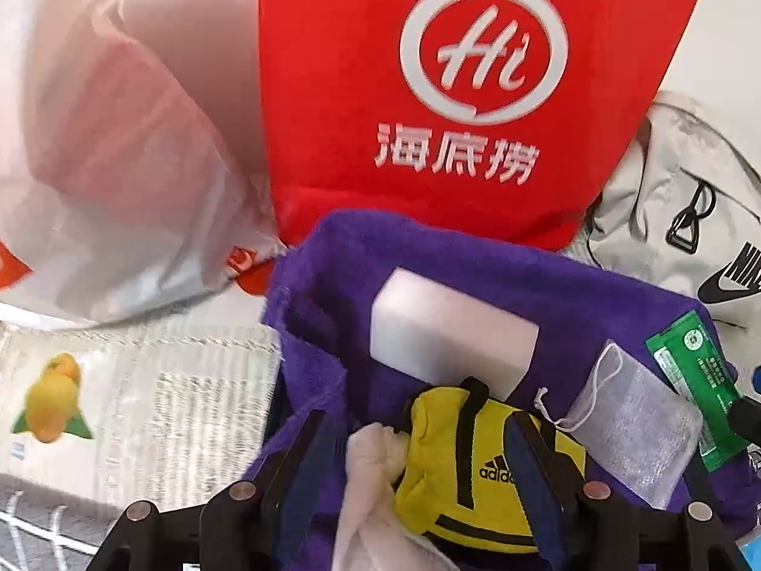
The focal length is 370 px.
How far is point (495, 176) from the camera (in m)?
0.21
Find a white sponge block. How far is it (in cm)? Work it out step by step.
Pixel: (433, 333)
Endpoints: (371, 307), (526, 371)
Span in the image = sqrt((526 - 371)**2 + (371 - 307)**2) = 168 px
Real span ~ 8.1 cm
Depth = focal length * real span / span in the image = 370 * 8.1 / 168 = 17.8 cm
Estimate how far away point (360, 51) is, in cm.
14.2
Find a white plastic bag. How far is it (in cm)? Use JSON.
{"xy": [154, 199], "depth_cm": 14.6}
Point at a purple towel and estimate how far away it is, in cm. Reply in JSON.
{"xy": [326, 284], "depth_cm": 20.8}
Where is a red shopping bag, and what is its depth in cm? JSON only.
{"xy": [463, 66], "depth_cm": 15.2}
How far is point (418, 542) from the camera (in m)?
0.13
